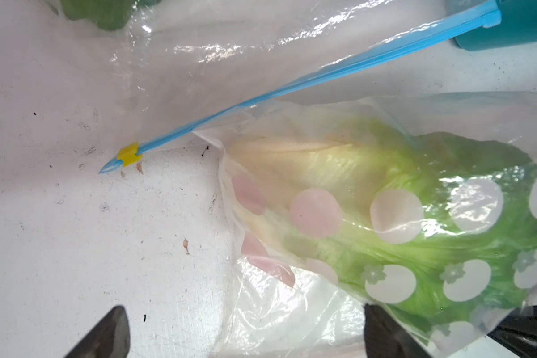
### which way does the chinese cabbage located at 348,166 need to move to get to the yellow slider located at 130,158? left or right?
Left.

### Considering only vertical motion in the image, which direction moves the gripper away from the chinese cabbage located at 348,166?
Down.

